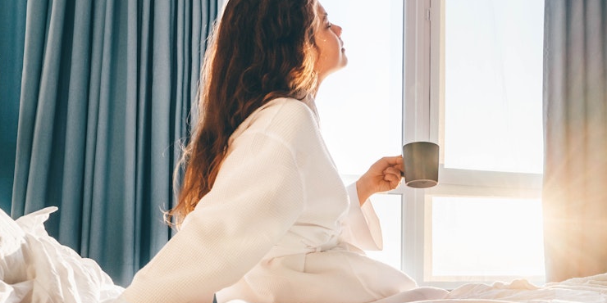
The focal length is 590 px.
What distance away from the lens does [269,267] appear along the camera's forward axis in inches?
48.8

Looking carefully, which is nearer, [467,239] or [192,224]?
[192,224]

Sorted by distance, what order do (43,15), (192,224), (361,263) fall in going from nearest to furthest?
(192,224) → (361,263) → (43,15)

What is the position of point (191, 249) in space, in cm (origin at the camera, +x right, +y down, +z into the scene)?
(-19, 16, 99)

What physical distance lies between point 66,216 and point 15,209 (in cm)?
17

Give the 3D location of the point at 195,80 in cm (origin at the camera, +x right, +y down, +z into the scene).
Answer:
(-41, -27, 233)

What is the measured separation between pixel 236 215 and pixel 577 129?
2.16 metres

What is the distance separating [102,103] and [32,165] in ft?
1.05

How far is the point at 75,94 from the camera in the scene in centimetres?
223

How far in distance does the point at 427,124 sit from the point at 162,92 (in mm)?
1205

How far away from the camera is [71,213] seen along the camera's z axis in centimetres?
216

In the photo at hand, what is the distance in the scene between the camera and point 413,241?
2.65 m

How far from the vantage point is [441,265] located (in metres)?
2.70

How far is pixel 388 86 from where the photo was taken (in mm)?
2767

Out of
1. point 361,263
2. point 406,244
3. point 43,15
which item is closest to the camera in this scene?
point 361,263

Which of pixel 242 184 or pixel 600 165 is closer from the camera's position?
pixel 242 184

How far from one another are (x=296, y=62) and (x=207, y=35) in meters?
1.01

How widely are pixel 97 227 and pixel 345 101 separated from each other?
1.18m

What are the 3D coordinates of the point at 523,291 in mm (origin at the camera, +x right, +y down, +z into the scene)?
(418, 267, 1074)

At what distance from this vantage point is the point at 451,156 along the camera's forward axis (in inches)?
109

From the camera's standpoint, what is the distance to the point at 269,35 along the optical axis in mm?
1480

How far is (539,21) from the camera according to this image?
2.87 m

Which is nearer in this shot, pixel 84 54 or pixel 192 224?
pixel 192 224
